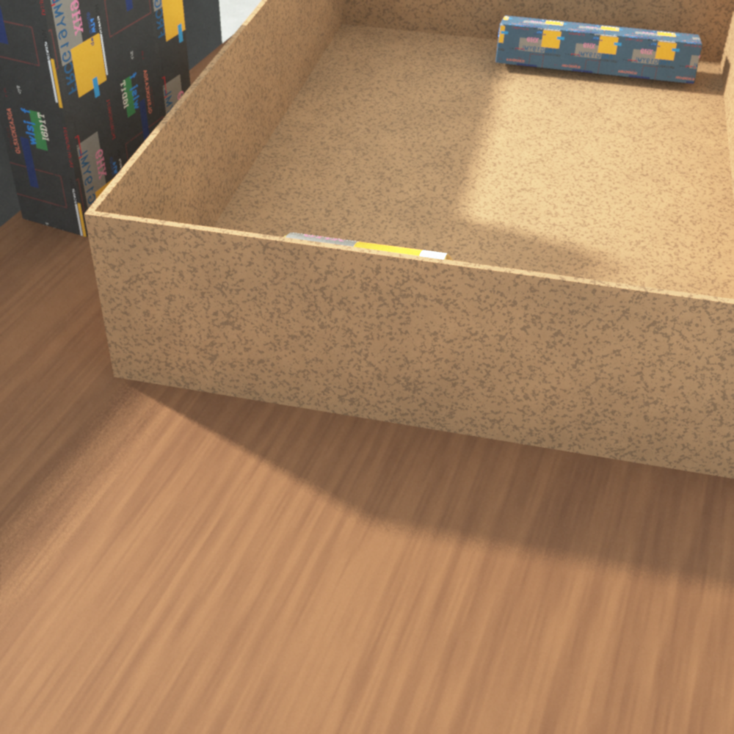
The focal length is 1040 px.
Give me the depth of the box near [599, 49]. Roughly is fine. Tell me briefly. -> 0.99 m from the camera.
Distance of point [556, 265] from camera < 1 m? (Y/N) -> Y.
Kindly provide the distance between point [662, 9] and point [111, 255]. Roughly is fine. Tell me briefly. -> Close to 0.68 m.
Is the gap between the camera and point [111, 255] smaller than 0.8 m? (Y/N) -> Y.
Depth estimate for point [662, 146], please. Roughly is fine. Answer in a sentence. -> It's 0.90 m away.
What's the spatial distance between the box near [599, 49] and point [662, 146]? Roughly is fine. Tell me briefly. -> Looks like 0.14 m.
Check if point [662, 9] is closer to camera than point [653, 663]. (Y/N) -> N.
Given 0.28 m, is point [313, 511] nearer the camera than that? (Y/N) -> N.
